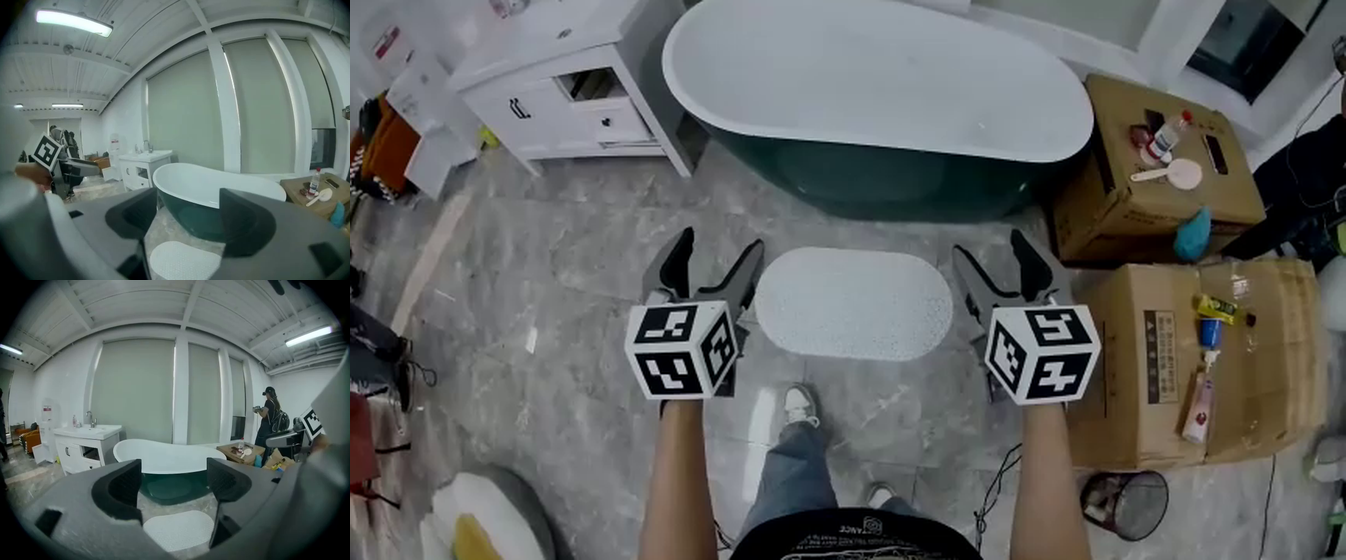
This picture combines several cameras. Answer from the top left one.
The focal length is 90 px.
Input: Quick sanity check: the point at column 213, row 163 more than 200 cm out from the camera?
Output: No
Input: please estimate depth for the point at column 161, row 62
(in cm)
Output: The camera is 162.5 cm from the point at column 161, row 62.
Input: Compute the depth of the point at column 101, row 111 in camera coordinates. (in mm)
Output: It's roughly 4143 mm from the lens.
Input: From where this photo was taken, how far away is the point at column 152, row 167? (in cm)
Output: The depth is 121.4 cm.
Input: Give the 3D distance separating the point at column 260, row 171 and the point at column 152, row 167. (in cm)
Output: It's about 147.5 cm.
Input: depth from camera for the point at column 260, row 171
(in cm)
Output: Looks like 89.6 cm.
